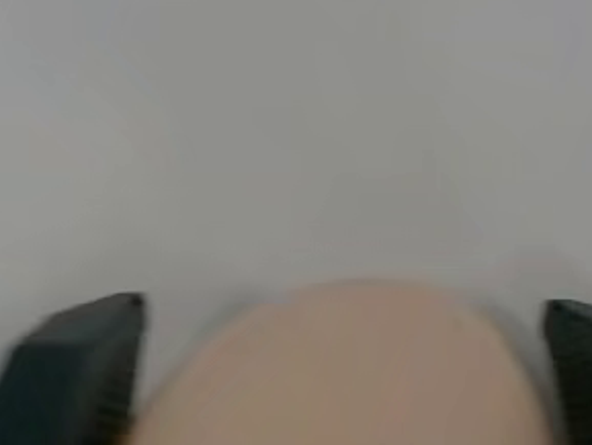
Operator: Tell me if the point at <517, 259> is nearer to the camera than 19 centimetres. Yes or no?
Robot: Yes
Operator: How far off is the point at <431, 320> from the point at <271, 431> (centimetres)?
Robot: 2.4 centimetres
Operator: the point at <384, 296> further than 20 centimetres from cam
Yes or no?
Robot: No
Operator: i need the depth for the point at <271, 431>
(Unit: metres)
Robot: 0.073 metres
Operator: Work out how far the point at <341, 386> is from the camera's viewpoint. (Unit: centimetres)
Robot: 7.7 centimetres
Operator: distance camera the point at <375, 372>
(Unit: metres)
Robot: 0.079 metres
